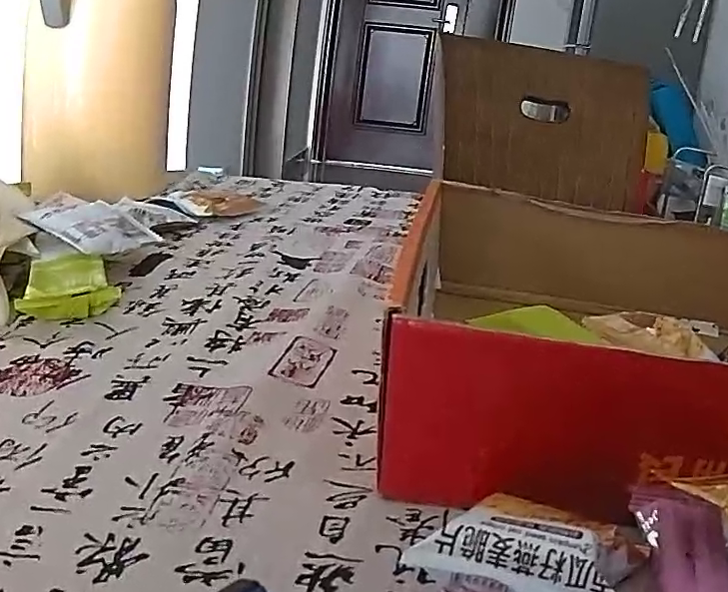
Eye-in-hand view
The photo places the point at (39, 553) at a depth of 0.217 metres.
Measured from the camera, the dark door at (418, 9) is 4.630 metres away.
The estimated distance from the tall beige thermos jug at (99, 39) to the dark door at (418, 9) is 4.410 metres.
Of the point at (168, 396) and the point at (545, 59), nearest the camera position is the point at (168, 396).
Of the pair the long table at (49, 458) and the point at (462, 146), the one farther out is the point at (462, 146).
